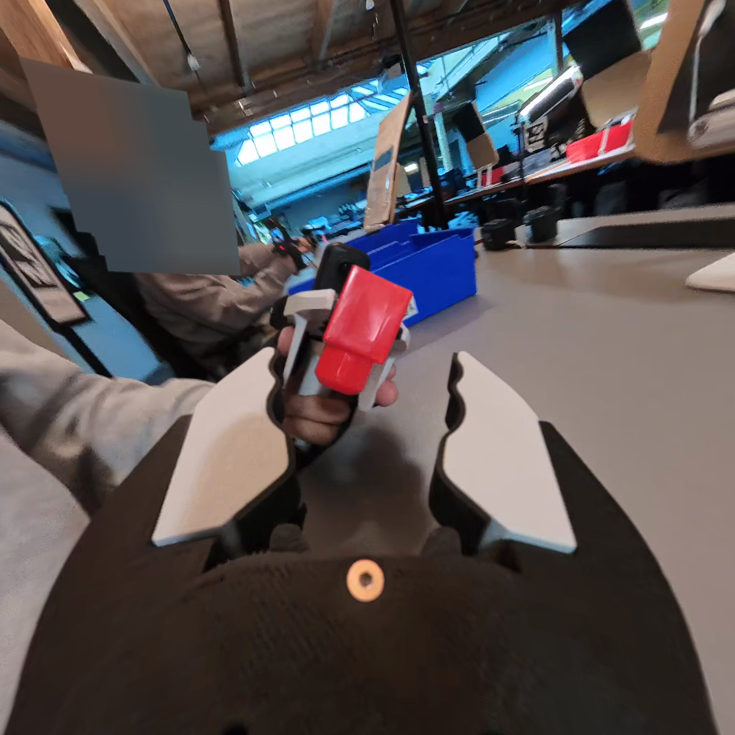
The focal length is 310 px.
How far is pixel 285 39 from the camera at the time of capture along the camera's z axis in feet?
14.31

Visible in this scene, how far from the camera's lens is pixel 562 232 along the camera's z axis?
0.64 meters

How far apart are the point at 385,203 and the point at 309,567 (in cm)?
136.1

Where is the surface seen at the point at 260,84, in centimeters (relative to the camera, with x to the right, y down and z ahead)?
(-165.3, -437.3, 476.4)

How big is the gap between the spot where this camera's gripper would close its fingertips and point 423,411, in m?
0.16

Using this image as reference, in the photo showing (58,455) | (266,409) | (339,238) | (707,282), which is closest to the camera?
(266,409)

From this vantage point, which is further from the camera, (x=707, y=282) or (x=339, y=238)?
(x=339, y=238)

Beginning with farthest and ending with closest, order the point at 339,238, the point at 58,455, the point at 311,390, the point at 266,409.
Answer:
the point at 339,238 > the point at 58,455 > the point at 311,390 > the point at 266,409

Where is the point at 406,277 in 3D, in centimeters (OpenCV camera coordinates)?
(5.6, -12.9, 44.4)

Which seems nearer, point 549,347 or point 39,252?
point 549,347

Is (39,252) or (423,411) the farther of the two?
(39,252)

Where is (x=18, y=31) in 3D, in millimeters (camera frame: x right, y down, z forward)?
(-1402, -1348, 1237)

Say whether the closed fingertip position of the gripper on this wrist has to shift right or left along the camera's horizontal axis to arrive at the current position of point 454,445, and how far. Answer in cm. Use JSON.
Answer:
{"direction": "right", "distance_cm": 2.3}

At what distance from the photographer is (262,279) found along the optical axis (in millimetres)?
975

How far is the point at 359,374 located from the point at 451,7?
7.56m

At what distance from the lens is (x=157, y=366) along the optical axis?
4524 millimetres

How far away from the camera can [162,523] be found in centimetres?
6.2

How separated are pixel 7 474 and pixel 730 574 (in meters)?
0.41

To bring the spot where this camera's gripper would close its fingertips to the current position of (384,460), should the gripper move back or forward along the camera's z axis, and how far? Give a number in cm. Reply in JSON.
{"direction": "forward", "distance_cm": 10.8}

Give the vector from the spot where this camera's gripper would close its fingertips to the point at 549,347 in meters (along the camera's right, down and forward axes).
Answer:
(0.183, -0.014, 0.164)

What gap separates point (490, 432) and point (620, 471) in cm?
15.4

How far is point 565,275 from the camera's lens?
44.9 centimetres

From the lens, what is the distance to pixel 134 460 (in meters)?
0.30

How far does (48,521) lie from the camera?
217 millimetres

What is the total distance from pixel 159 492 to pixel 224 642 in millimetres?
37

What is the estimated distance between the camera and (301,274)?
1.00 metres

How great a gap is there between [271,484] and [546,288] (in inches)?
18.54
